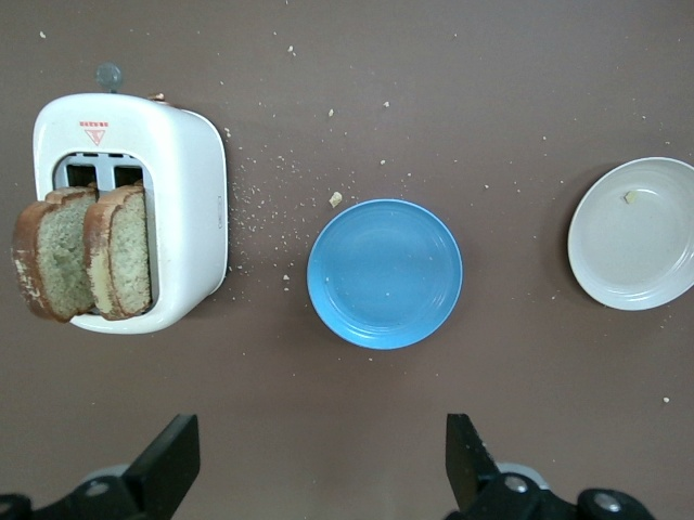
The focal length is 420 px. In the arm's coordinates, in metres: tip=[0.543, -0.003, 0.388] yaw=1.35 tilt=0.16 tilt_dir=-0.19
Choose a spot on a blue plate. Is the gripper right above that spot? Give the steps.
Blue plate: pixel (384, 260)
Where the gripper would land: (340, 239)
Error right in the image ≈ 0.057 m
Error up in the image ≈ -0.030 m
Image right, in the arm's axes = (cos(yaw), sin(yaw)) = (cos(1.35), sin(1.35)) = (0.219, 0.976)
Image up, in the arm's axes = (-sin(yaw), cos(yaw)) = (-0.976, 0.219)
Move = error right * image right + error up * image up = 0.057 * (0.219, 0.976) + (-0.030) * (-0.976, 0.219) = (0.042, 0.049) m
Goal = tip + move = (0.543, -0.003) + (0.042, 0.049) = (0.585, 0.046) m
Length of the move = sqrt(0.042^2 + 0.049^2) = 0.065 m
Lined up (within 0.02 m)? 0.065 >= 0.02, so no
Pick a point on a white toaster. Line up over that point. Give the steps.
White toaster: pixel (106, 140)
Where the gripper would land: (340, 239)
Error right in the image ≈ -0.197 m
Error up in the image ≈ 0.121 m
Image right, in the arm's axes = (cos(yaw), sin(yaw)) = (cos(1.35), sin(1.35)) = (0.219, 0.976)
Image up, in the arm's axes = (-sin(yaw), cos(yaw)) = (-0.976, 0.219)
Move = error right * image right + error up * image up = -0.197 * (0.219, 0.976) + 0.121 * (-0.976, 0.219) = (-0.161, -0.166) m
Goal = tip + move = (0.543, -0.003) + (-0.161, -0.166) = (0.382, -0.169) m
Length of the move = sqrt((-0.161)^2 + (-0.166)^2) = 0.231 m
Lined up already (within 0.02 m)? 0.231 >= 0.02, so no
